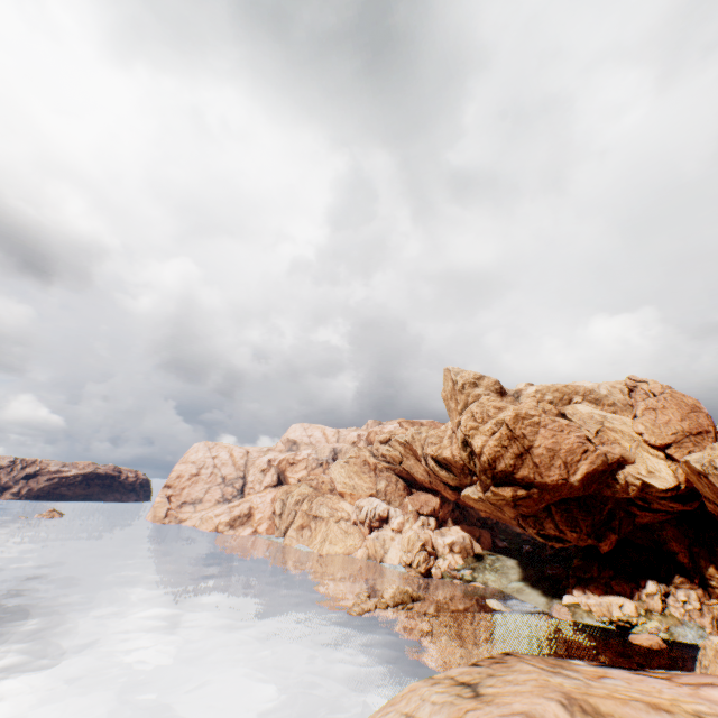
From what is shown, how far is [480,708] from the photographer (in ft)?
16.8

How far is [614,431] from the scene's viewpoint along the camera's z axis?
202 feet

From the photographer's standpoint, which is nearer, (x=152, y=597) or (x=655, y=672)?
(x=655, y=672)

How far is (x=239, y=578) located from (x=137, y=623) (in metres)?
22.9

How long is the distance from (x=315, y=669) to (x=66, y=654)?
24.5 meters

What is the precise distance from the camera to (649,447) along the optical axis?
194ft

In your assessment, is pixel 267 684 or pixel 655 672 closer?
pixel 655 672

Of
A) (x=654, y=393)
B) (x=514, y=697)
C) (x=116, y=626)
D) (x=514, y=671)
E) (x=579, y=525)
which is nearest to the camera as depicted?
(x=514, y=697)

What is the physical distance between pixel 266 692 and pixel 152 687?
9.97 meters

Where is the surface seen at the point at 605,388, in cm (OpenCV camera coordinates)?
(4986, 602, 7269)

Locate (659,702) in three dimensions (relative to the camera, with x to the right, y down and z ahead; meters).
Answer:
(4.42, 5.06, 5.29)

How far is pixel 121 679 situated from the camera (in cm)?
3222

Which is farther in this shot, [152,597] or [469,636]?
[152,597]

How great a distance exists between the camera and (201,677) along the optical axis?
3362 centimetres

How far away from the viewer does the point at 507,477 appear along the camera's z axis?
60.4 meters

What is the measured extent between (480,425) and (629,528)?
3202 centimetres

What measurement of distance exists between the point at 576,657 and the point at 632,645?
12609mm

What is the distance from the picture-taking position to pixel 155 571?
210 feet

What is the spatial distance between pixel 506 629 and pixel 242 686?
3802 centimetres

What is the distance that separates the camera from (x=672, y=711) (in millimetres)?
5152

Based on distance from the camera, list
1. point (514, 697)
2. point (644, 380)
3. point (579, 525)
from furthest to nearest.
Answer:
point (644, 380)
point (579, 525)
point (514, 697)

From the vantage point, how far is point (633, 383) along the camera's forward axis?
239ft

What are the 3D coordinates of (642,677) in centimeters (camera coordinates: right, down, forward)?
(562, 631, 712)
